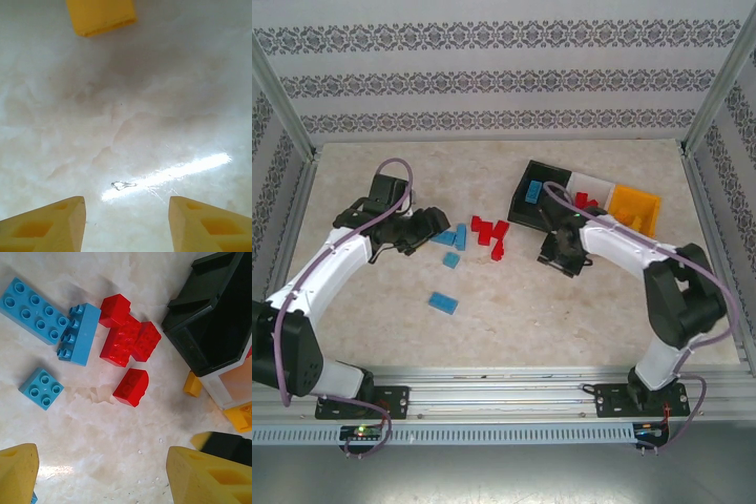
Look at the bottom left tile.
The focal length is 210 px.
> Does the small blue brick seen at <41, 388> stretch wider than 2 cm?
yes
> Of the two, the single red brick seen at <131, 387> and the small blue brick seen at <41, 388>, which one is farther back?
single red brick
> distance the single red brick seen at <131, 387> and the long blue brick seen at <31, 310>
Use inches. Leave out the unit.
6.0
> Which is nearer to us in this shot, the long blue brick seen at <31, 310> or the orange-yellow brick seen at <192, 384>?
long blue brick
